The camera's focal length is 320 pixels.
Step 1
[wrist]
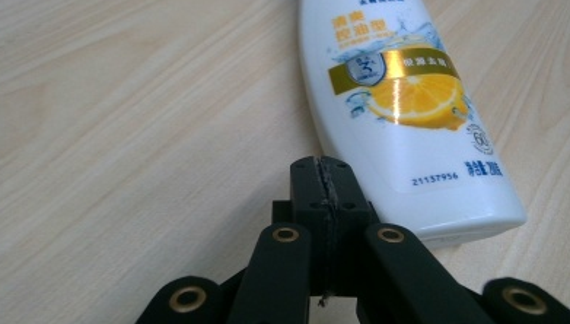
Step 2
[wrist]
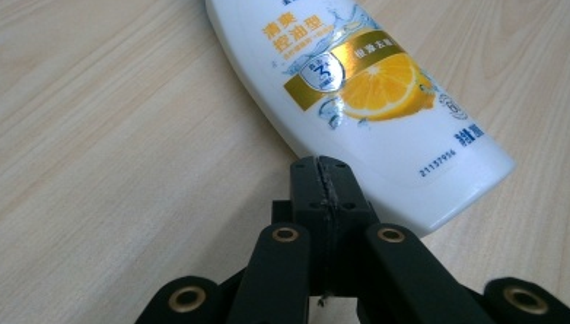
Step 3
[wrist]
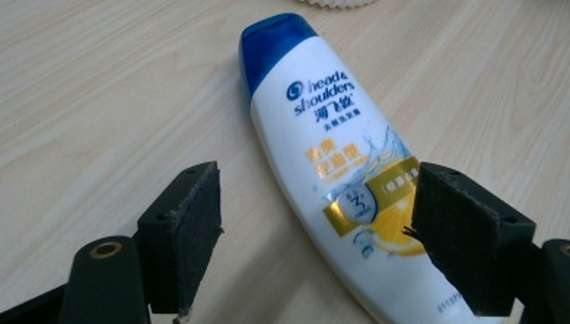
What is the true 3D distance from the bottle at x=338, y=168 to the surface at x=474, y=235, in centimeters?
6.5 cm.
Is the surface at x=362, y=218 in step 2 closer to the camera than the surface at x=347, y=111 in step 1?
Yes.
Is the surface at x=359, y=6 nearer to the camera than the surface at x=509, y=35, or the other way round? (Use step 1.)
The surface at x=359, y=6.
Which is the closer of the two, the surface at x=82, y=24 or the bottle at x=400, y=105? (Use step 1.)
The bottle at x=400, y=105.
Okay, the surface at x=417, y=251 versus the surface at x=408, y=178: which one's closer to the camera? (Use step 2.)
The surface at x=417, y=251.
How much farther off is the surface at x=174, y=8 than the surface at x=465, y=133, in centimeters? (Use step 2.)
6.2 cm.
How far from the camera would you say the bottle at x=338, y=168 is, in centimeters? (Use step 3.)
13.1 cm.
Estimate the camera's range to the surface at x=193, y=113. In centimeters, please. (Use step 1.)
14.1 cm.
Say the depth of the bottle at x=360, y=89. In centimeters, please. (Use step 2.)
10.7 cm.
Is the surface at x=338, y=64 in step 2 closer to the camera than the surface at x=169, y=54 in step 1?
Yes.
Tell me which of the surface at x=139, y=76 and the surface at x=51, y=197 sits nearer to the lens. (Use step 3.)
The surface at x=51, y=197.
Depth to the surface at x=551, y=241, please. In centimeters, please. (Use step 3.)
6.4 cm.
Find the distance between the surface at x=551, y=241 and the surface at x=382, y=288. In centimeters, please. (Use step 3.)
6.5 cm.
